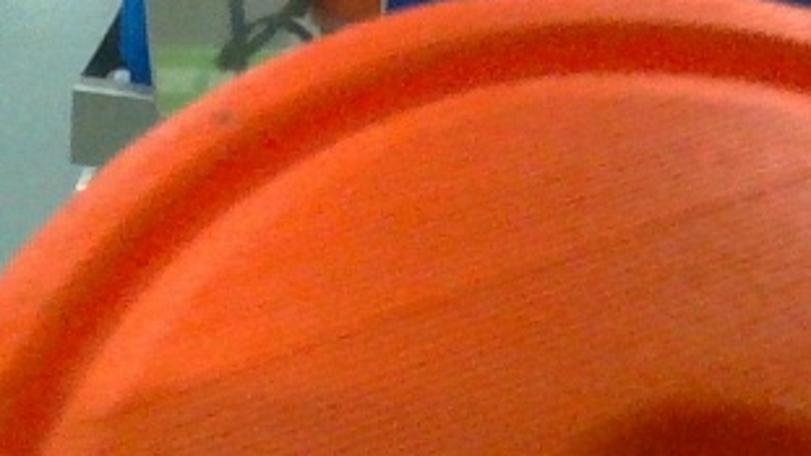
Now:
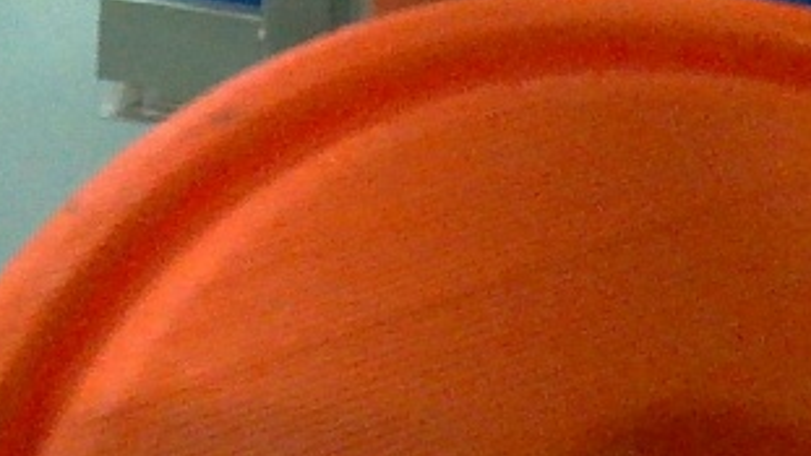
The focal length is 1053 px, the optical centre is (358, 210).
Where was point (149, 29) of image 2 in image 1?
[118, 119]
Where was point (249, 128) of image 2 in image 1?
moved
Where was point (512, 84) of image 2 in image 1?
moved
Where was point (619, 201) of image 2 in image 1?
moved
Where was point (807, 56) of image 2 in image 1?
on the gripper
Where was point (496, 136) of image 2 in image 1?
moved
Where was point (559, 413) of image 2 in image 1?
moved
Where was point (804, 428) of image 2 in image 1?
on the gripper
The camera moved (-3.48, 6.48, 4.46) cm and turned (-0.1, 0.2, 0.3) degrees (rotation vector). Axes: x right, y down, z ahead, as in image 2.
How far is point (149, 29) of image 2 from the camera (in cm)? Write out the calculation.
Same point in image 1: (118, 119)
Lens distortion: small
Without the rotation = (118, 119) rotated by (0.1, -0.2, -0.3) degrees = (114, 118)
Disparity in y = 118 - 29 = 89 px
Pixels from centre = 118 - 210 = -92 px
Depth = (focal length * move down - pixels from centre * move ahead) / disparity = (1053 * 6.48 - (-92) * 4.46) / 89 = (6823.44 - (-410.32)) / 89 = 7233.76 / 89 = 81.3 cm
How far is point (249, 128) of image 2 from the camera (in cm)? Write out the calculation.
Same point in image 1: it moved, so can't triangulate
Depth by eye: about 10.6 cm
